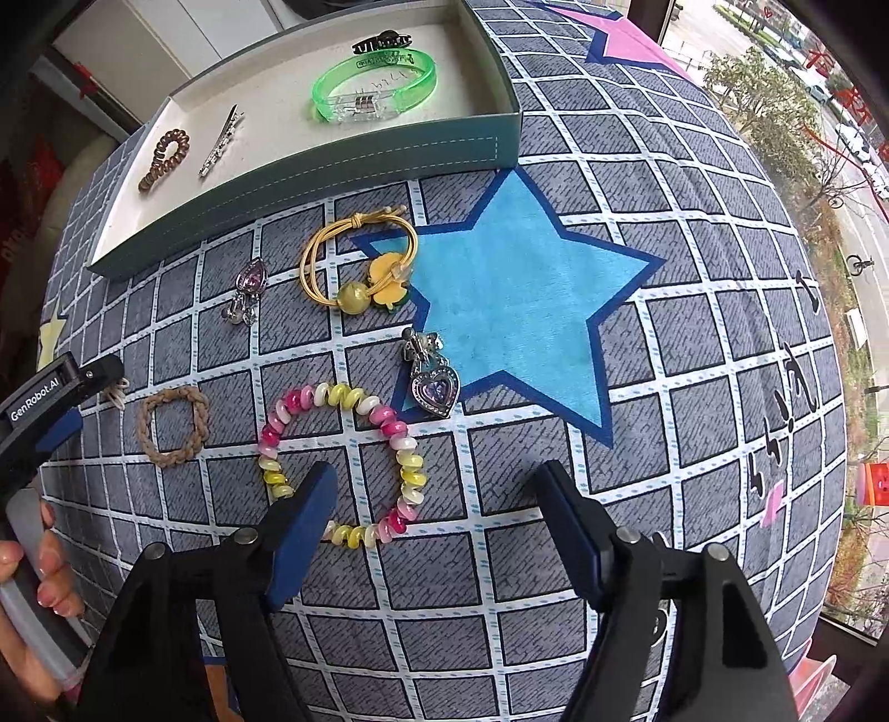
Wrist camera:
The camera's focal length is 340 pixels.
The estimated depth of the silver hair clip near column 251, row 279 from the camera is 14.4cm.
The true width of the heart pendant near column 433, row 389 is 1.8cm.
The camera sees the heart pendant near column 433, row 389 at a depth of 12.7cm.
